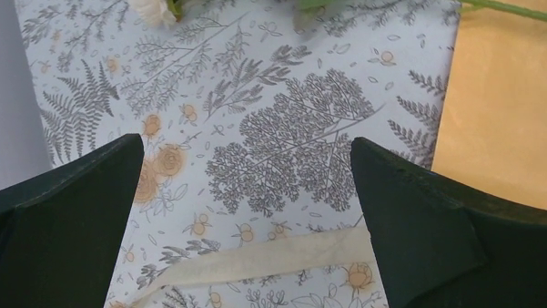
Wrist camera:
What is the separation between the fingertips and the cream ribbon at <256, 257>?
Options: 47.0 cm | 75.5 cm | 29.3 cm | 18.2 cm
18.2 cm
